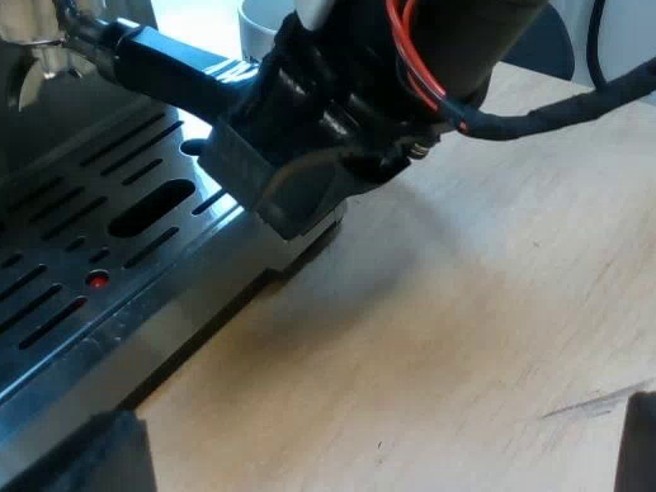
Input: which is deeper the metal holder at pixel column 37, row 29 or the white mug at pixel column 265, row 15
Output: the white mug
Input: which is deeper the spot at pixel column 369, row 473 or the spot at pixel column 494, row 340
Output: the spot at pixel column 494, row 340
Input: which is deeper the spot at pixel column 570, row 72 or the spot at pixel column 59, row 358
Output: the spot at pixel column 570, row 72
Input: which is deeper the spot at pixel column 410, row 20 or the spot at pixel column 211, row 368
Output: the spot at pixel column 211, row 368
